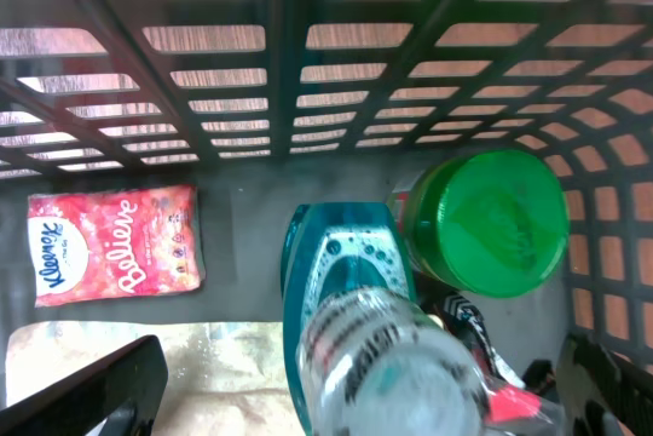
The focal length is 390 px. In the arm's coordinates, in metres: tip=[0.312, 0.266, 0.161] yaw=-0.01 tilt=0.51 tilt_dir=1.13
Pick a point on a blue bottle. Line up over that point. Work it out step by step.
Blue bottle: at (345, 254)
Where the gripper would land: (358, 358)
Offset right in the image ≈ -0.001 m
Offset up in the image ≈ 0.025 m
Image right, in the arm's axes = (cos(yaw), sin(yaw)) = (cos(-0.01), sin(-0.01)) = (1.000, -0.010)
Image up, in the arm's axes = (-sin(yaw), cos(yaw)) = (0.010, 1.000)
Move = offset right * image right + offset up * image up = -0.001 * (1.000, -0.010) + 0.025 * (0.010, 1.000) = (-0.001, 0.025) m
New position = tip + move = (0.312, 0.266) + (-0.001, 0.025) = (0.311, 0.291) m
Distance to move = sqrt((-0.001)^2 + 0.025^2) = 0.025 m
Lined up before moving (within 0.02 m)? 0.025 >= 0.02, so no
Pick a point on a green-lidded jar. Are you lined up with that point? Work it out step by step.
Green-lidded jar: at (479, 211)
Where the gripper would land: (358, 358)
Offset right in the image ≈ 0.067 m
Offset up in the image ≈ 0.039 m
Image right, in the arm's axes = (cos(yaw), sin(yaw)) = (cos(-0.01), sin(-0.01)) = (1.000, -0.010)
Image up, in the arm's axes = (-sin(yaw), cos(yaw)) = (0.010, 1.000)
Move = offset right * image right + offset up * image up = 0.067 * (1.000, -0.010) + 0.039 * (0.010, 1.000) = (0.067, 0.038) m
New position = tip + move = (0.312, 0.266) + (0.067, 0.038) = (0.379, 0.304) m
Distance to move = sqrt(0.067^2 + 0.038^2) = 0.077 m
Lined up (within 0.02 m)? 0.077 >= 0.02, so no
